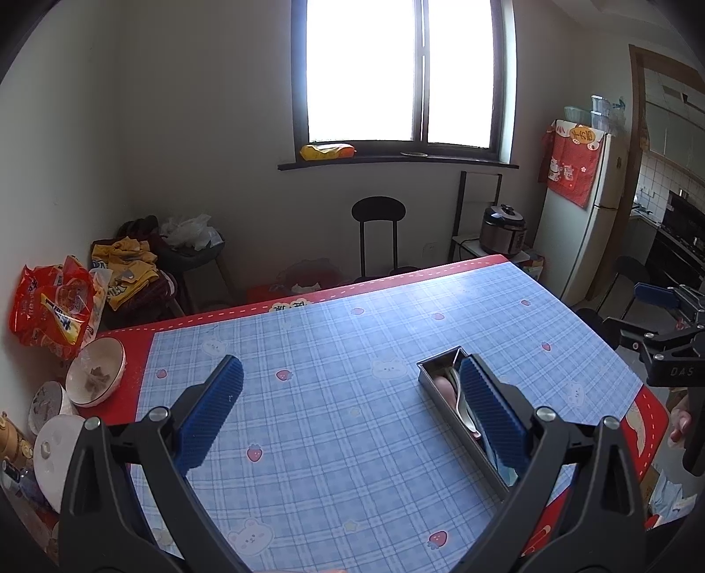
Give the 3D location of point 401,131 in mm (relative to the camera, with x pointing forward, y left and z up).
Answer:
(1354, -277, 857)

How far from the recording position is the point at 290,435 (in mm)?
365

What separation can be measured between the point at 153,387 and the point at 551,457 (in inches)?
23.56

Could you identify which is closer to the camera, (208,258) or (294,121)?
(208,258)

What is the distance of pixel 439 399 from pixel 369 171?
1.15 metres

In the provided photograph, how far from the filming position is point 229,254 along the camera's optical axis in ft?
4.07

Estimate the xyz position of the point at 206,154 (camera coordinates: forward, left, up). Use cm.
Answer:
(97.2, 64.0, 56.1)

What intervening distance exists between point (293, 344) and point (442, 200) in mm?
1335

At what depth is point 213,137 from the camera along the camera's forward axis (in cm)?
94.4

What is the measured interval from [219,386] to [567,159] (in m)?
2.16

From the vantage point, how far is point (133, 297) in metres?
0.61

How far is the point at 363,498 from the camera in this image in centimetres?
28.3

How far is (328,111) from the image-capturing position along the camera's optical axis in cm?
116.7

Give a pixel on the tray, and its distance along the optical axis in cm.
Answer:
(434, 366), 45.4 cm

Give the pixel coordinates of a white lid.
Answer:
[55,454]

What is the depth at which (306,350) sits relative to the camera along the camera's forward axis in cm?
51.5

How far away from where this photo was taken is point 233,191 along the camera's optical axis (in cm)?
110.2

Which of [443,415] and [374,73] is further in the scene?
[374,73]

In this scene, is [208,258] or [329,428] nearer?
[329,428]
